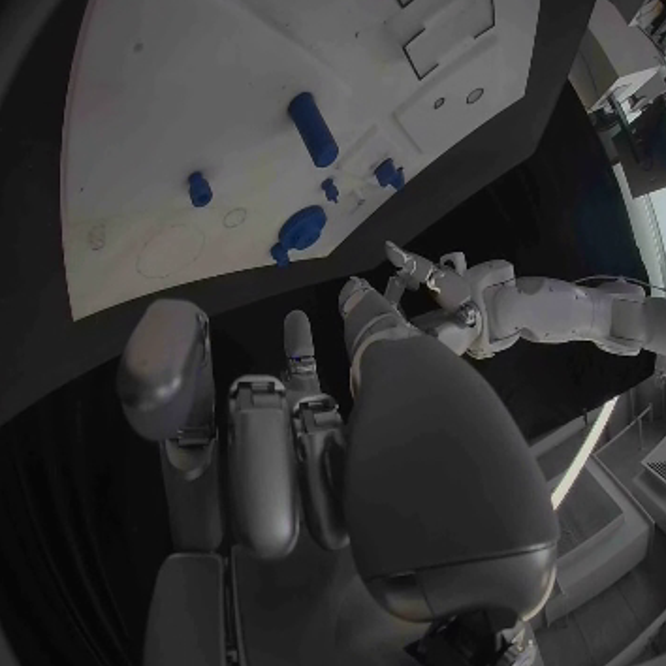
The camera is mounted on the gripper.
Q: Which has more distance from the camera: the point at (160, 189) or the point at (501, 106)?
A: The point at (501, 106).
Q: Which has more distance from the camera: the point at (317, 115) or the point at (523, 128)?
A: The point at (523, 128).
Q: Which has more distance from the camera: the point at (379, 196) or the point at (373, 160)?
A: The point at (379, 196).
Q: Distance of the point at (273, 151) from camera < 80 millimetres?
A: No.
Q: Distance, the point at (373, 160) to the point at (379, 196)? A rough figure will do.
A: 102 millimetres.
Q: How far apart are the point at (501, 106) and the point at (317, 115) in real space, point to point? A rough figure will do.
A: 287 millimetres.
